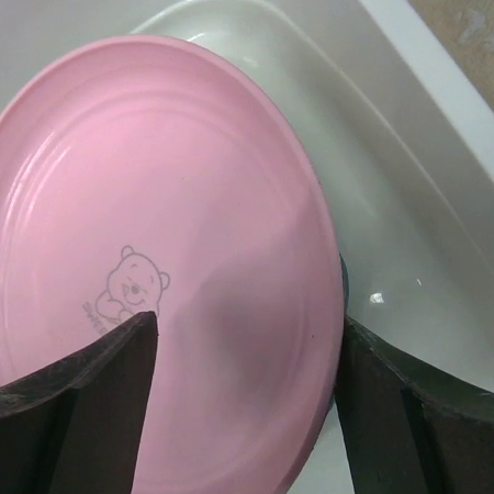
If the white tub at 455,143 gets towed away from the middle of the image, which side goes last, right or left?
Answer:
Left.
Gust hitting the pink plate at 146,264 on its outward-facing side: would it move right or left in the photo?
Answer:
Right.
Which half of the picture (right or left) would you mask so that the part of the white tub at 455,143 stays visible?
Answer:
Left.
